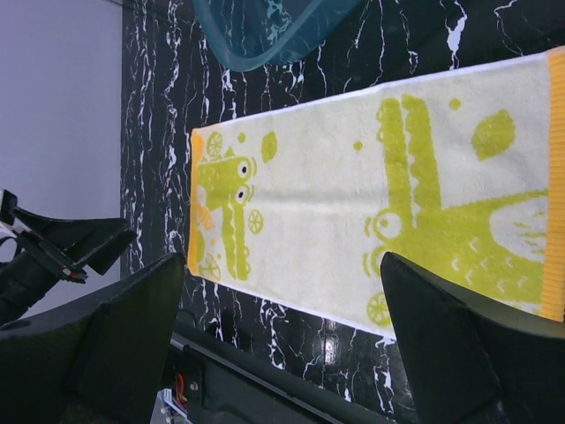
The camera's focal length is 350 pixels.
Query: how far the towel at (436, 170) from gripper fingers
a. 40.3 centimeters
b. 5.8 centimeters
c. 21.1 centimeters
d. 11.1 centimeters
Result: c.
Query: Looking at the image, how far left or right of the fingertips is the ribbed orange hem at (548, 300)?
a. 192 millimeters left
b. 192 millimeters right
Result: b.
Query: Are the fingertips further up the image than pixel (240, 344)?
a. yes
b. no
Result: a.
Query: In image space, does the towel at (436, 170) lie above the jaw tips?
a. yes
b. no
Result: a.
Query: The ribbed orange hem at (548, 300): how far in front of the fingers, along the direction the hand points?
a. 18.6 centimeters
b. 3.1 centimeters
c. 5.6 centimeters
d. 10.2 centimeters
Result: b.
